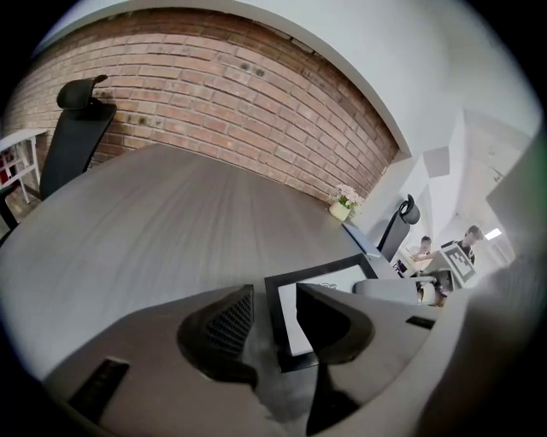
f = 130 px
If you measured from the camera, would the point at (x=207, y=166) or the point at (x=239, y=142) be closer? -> The point at (x=207, y=166).
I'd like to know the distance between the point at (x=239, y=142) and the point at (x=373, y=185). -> 40.2 inches.
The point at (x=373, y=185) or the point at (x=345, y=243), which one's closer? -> The point at (x=345, y=243).
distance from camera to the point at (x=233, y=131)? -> 20.2 inches.
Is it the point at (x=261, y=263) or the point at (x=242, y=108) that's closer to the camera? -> The point at (x=261, y=263).
